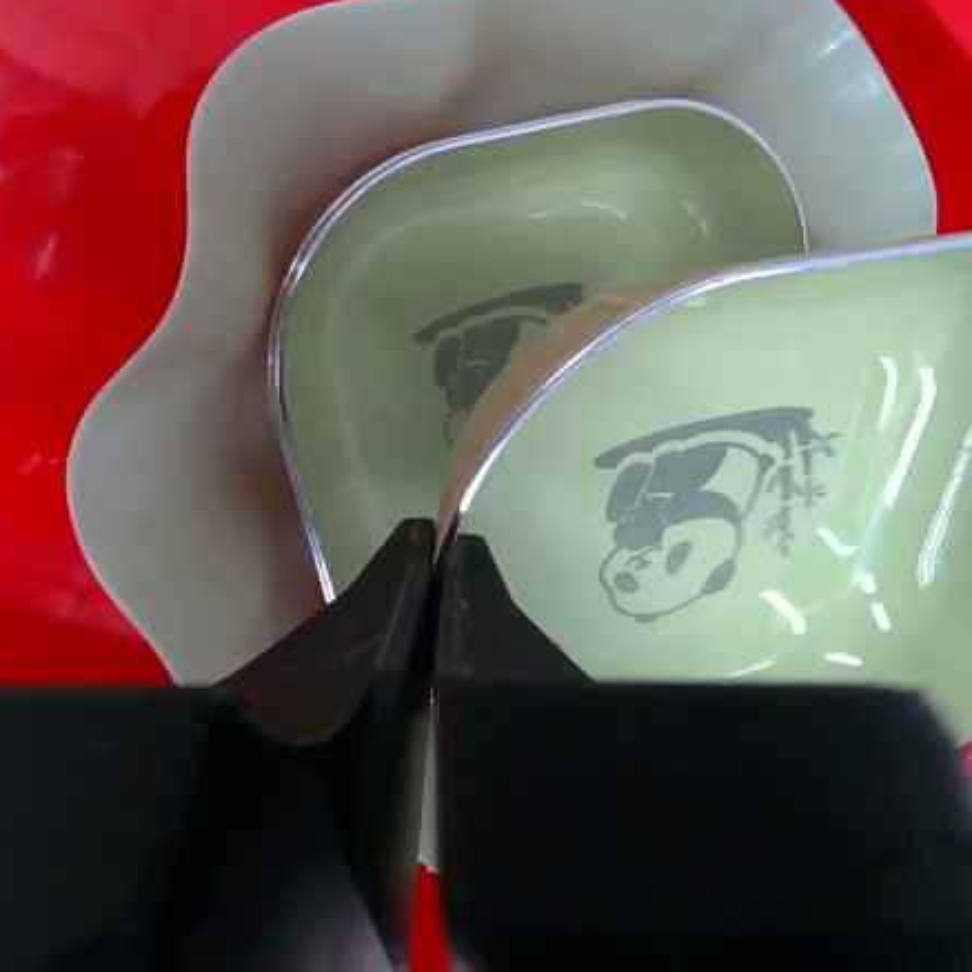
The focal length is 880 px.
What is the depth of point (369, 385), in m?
0.205
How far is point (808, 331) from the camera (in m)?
0.173
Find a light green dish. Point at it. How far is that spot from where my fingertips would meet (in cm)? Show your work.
Where the fingertips would meet: at (439, 545), depth ≈ 14.9 cm
Light green dish: at (458, 249), depth ≈ 20.4 cm
Ahead = object depth - fingertip depth = 20.4 - 14.9 = 5.5 cm
Right of the fingertips ≈ 0.2 cm
Down from the fingertips ≈ -6.3 cm
Total distance = sqrt(ahead^2 + right^2 + down^2) = sqrt(5.5^2 + 0.2^2 + (-6.3)^2) = 8.4 cm
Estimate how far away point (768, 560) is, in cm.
19.8
